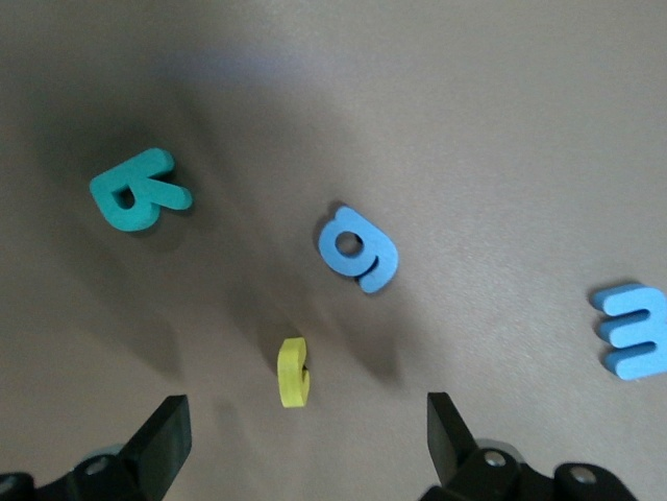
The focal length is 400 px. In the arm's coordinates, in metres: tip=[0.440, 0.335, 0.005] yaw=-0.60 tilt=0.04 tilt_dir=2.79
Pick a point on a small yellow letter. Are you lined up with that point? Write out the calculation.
Small yellow letter: at (293, 372)
Spot straight below the gripper: (311, 387)
Offset right in the picture: about -0.005 m
Offset up in the picture: about 0.017 m
Picture right, in the arm's axes = (cos(yaw), sin(yaw)) = (cos(-0.60), sin(-0.60)) = (0.825, -0.565)
Picture up, in the arm's axes = (-sin(yaw), cos(yaw)) = (0.565, 0.825)
Move = offset right * picture right + offset up * picture up = -0.005 * (0.825, -0.565) + 0.017 * (0.565, 0.825) = (0.005, 0.017) m
Target = tip + move = (0.440, 0.335) + (0.005, 0.017) = (0.445, 0.352) m
Length of the move = sqrt(0.005^2 + 0.017^2) = 0.018 m
Lined up (within 0.02 m)? 0.018 < 0.02, so yes
